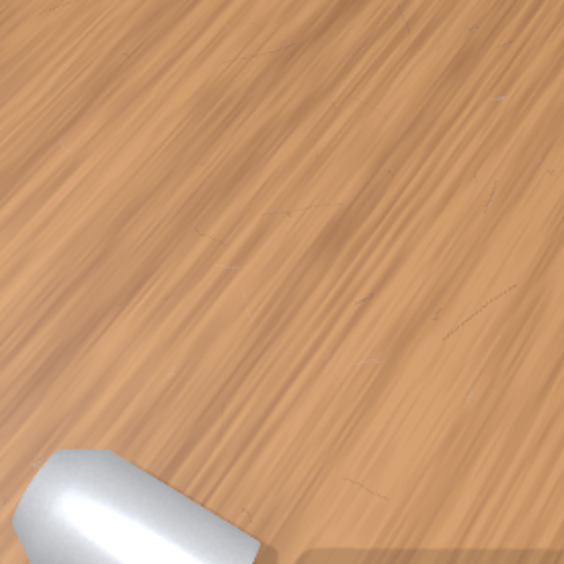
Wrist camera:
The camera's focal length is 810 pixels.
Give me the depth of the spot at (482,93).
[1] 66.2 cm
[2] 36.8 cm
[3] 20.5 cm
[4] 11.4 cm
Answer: 3
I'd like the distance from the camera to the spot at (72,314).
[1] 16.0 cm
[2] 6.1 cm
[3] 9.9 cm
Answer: 1
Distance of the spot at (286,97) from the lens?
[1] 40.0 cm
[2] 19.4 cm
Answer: 2
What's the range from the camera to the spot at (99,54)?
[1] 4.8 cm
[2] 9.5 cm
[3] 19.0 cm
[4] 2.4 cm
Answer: 3
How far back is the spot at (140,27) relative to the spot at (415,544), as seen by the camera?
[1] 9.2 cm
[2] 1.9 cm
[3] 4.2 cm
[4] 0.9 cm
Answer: 3
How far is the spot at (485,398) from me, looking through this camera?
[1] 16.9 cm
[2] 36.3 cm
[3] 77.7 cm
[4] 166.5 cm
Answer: 1
